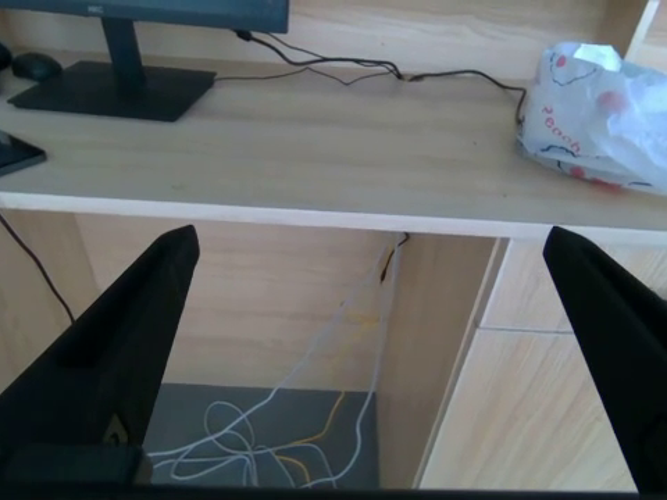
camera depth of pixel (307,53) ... 81.3 centimetres
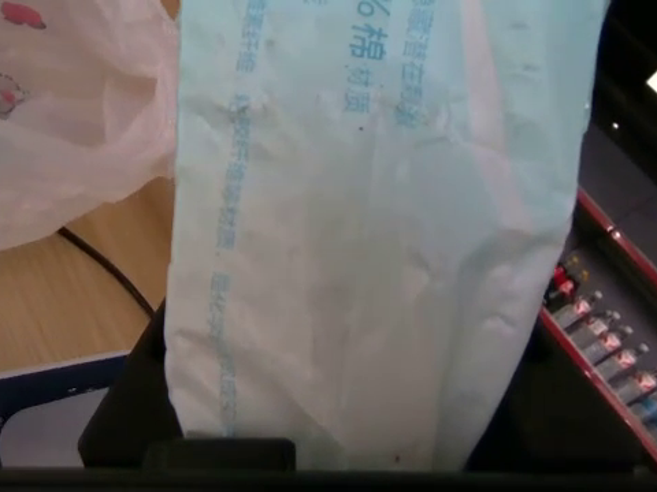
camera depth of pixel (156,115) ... 29.0 centimetres
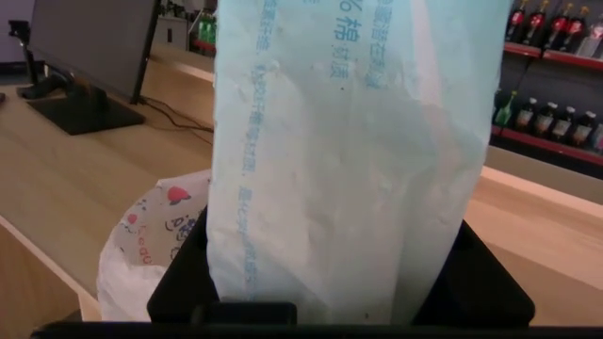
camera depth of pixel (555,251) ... 53.1 centimetres
